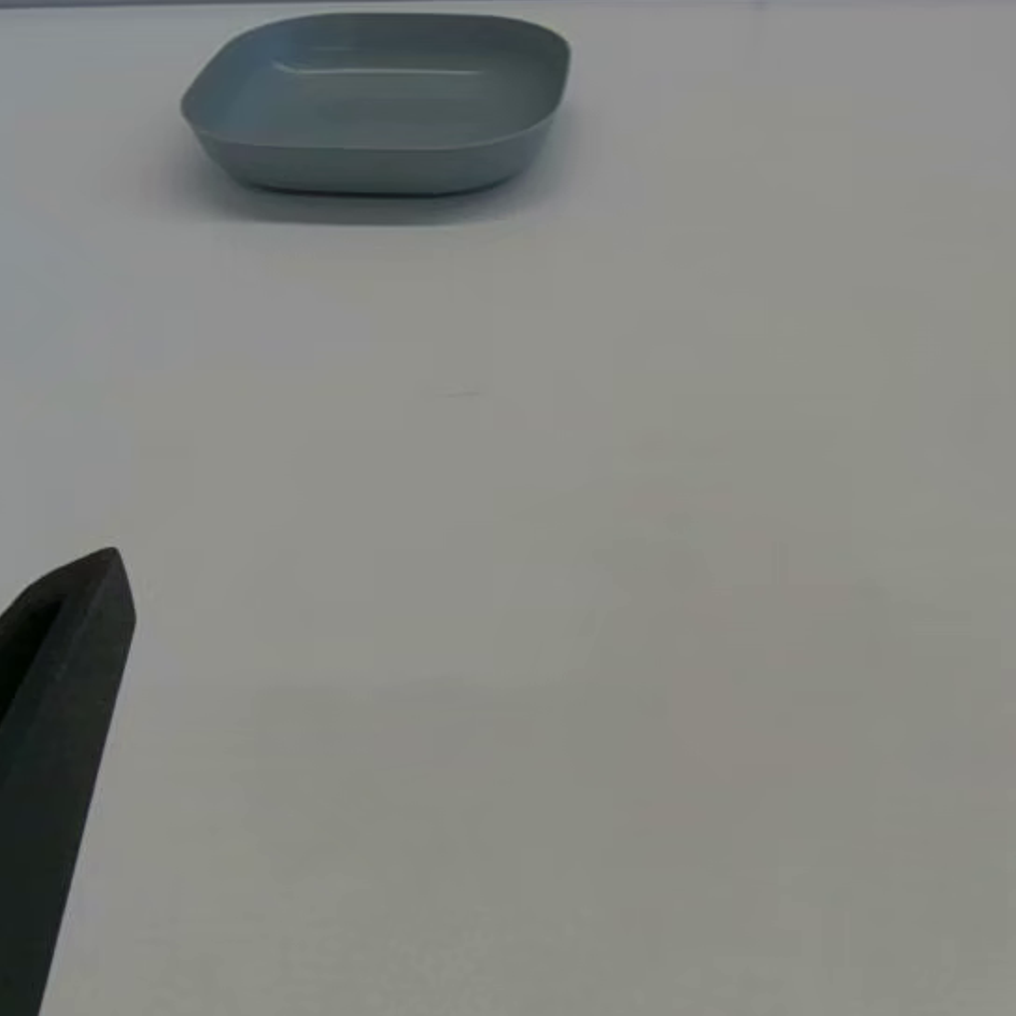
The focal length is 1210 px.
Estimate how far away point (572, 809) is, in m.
0.225
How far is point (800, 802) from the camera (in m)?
0.224
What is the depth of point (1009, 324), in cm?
34.9
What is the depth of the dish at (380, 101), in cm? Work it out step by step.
Real size ≈ 13.6 cm
Edge pixels: (182, 104), (561, 104)
Size in the image = 561 - 182 = 379 px
Distance from the camera = focal length × real size / size in the image = 1210 × 13.6 / 379 = 43.4 cm
